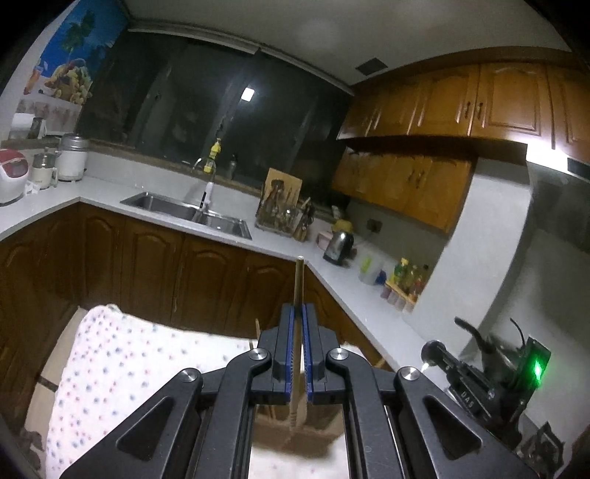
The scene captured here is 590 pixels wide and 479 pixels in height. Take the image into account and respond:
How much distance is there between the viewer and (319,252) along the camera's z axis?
165.2cm

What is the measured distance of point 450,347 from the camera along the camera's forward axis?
2.434 ft

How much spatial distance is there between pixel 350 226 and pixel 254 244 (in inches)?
35.35

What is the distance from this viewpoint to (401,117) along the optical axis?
1.095m

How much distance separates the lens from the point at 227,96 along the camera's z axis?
145.9 cm

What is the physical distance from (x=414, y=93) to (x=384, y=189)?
682 millimetres

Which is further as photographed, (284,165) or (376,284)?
(284,165)

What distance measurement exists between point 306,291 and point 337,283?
9.27 inches

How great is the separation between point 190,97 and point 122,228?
119.7 centimetres

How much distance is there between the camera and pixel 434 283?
921 mm

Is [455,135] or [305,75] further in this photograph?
[305,75]

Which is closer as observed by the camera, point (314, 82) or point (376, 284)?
point (376, 284)

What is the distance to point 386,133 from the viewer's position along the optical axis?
3.955 feet

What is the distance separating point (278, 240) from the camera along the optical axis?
1.542 m

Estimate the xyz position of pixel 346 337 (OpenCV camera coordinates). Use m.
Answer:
(0.199, 0.358, 0.896)

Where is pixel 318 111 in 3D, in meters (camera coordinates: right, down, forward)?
(0.175, -1.247, 1.734)

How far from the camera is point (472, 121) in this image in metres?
0.656

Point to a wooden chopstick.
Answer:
(297,284)
